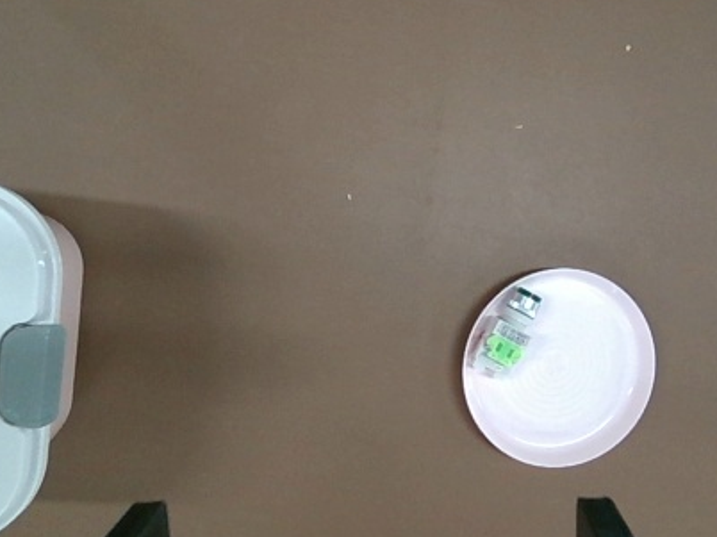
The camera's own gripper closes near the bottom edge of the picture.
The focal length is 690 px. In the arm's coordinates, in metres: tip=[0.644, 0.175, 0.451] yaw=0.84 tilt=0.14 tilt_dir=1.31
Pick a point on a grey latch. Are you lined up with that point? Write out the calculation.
Grey latch: pixel (31, 375)
Spot straight below the gripper: (337, 302)
Error right in the picture ≈ -0.197 m
Error up in the picture ≈ -0.023 m
Picture right, in the arm's axes = (cos(yaw), sin(yaw)) = (cos(0.84), sin(0.84)) = (0.667, 0.745)
Picture up, in the arm's axes = (-sin(yaw), cos(yaw)) = (-0.745, 0.667)
Move = error right * picture right + error up * picture up = -0.197 * (0.667, 0.745) + (-0.023) * (-0.745, 0.667) = (-0.114, -0.162) m
New position = tip + move = (0.644, 0.175) + (-0.114, -0.162) = (0.530, 0.013) m
Distance to move = sqrt((-0.114)^2 + (-0.162)^2) = 0.198 m
Lined up (within 0.02 m)? 0.198 >= 0.02, so no
